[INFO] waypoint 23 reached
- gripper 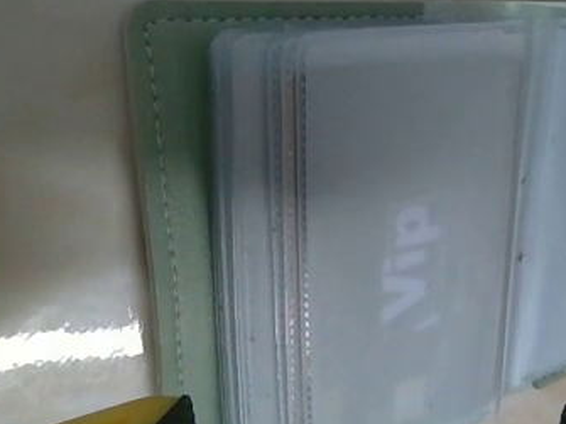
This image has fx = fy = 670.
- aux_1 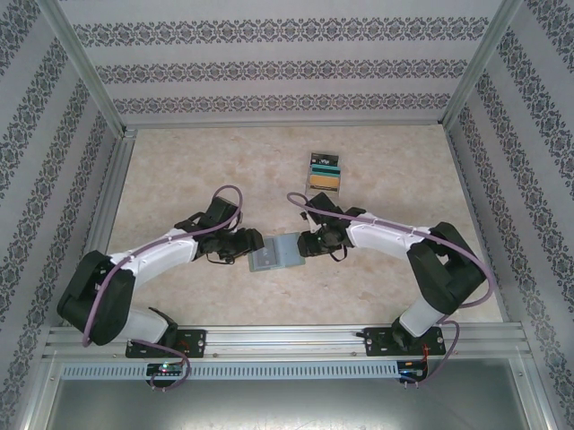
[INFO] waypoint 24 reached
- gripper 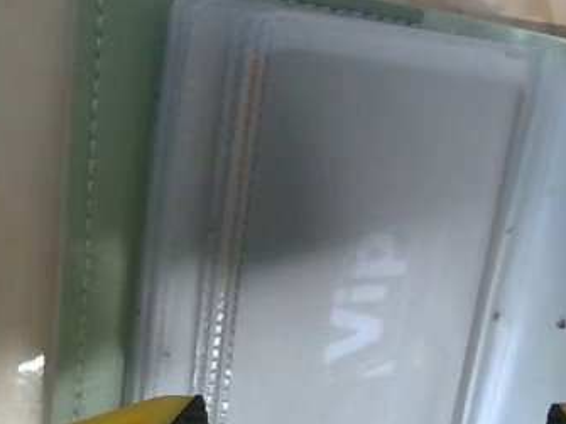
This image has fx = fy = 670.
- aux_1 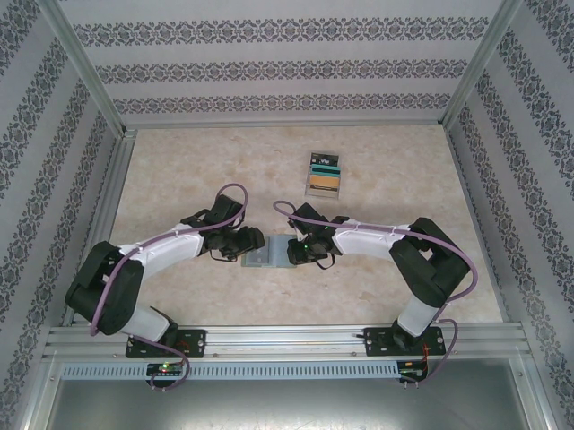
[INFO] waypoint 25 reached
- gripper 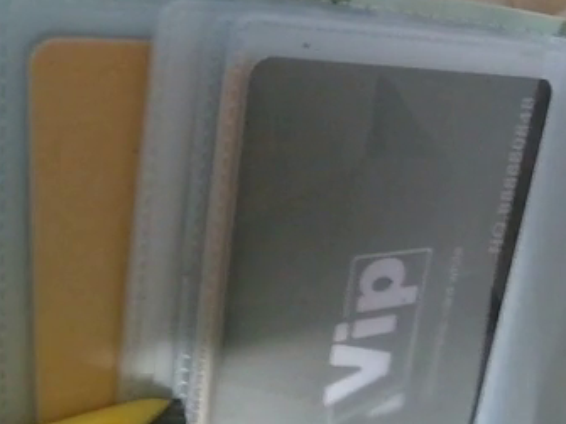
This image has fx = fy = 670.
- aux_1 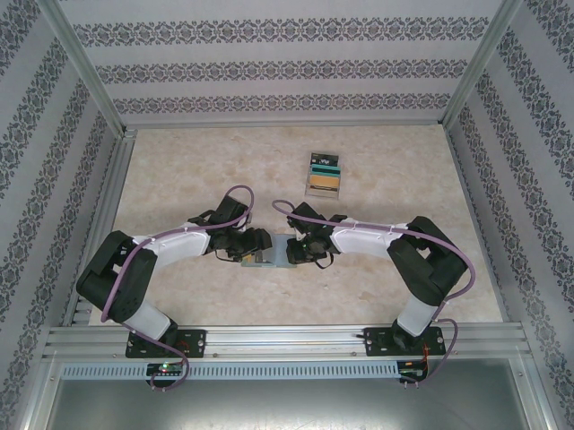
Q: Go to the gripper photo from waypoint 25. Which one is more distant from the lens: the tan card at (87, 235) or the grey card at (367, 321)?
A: Probably the grey card.
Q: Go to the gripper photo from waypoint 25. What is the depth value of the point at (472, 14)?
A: Roughly 0.106 m from the viewpoint.
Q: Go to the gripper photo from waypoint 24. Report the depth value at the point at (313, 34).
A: The point at (313, 34) sits about 0.108 m away.
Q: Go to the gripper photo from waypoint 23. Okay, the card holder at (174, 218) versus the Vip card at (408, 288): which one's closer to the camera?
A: It's the card holder.
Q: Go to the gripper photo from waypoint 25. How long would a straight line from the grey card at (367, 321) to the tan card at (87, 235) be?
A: Around 0.046 m.
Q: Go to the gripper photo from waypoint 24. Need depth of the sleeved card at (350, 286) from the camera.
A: About 0.122 m.
